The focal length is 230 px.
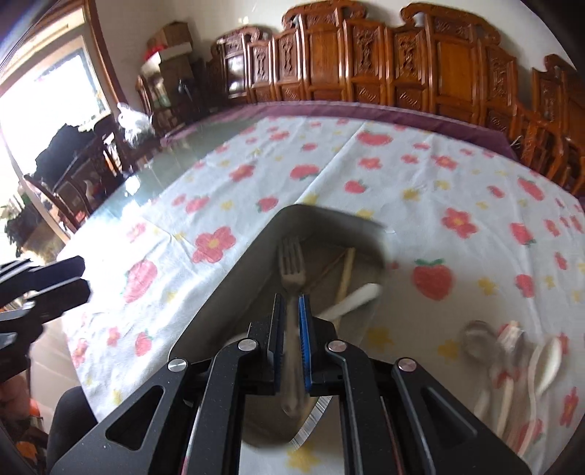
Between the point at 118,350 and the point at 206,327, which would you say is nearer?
the point at 206,327

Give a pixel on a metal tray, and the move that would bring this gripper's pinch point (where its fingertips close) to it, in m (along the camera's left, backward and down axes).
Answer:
[234,278], offset (0.052, -0.068, -0.008)

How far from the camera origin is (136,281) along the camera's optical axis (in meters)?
0.283

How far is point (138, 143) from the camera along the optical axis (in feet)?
4.216

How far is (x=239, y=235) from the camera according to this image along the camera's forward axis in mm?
300

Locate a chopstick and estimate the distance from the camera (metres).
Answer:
[346, 270], 0.226 metres

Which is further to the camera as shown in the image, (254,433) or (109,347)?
(109,347)

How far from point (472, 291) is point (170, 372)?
0.864ft

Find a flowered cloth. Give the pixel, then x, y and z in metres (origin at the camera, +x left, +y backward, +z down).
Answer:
(421,183), at (-0.204, -0.302, -0.100)

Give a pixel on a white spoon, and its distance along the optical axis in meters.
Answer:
(353, 298), 0.196 meters

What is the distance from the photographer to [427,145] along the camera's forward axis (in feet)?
1.235

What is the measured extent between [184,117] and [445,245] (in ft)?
5.919

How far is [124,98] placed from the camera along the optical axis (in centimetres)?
119.7

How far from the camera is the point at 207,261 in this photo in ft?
0.919

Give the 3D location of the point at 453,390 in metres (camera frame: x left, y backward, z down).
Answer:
(-0.140, -0.126, 0.125)

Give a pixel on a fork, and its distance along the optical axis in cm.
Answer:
(291, 263), 24.1 cm

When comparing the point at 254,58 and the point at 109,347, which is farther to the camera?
the point at 254,58

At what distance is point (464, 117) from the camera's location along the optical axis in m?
0.691

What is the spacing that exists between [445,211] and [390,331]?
192 mm

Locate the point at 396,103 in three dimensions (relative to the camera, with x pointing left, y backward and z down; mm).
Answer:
(-527, -871, -714)

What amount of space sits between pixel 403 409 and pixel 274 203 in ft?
1.012

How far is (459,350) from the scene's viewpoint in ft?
0.486
